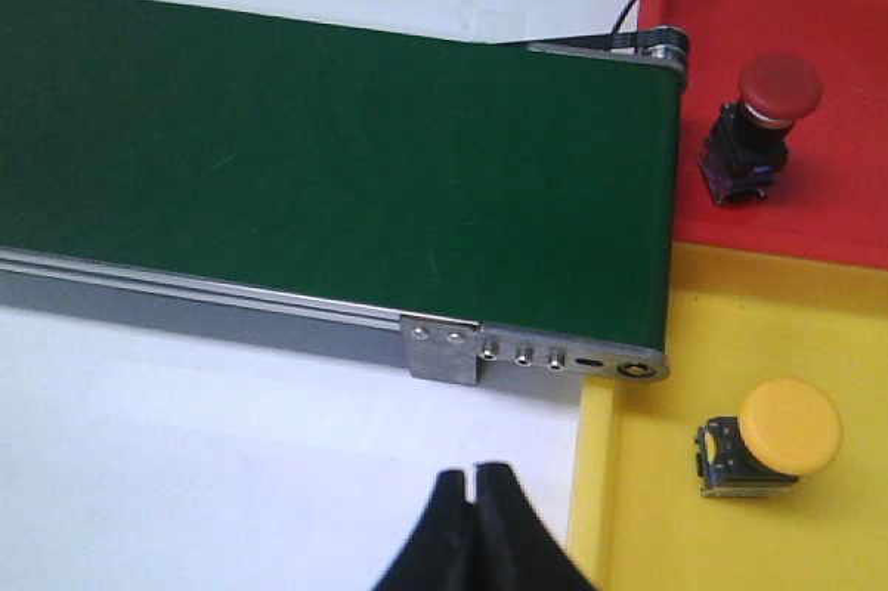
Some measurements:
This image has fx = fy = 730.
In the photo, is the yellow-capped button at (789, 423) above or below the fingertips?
The yellow-capped button at (789, 423) appears above the fingertips in the photo.
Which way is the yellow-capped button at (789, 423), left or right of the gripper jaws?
For the yellow-capped button at (789, 423), it's right.
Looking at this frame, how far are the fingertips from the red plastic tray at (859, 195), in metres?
Looks like 0.375 m.
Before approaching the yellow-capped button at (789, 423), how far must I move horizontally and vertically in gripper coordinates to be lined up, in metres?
Move the gripper 0.117 m right and 0.060 m down.
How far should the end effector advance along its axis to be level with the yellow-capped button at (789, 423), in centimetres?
Close to 14.7 cm.
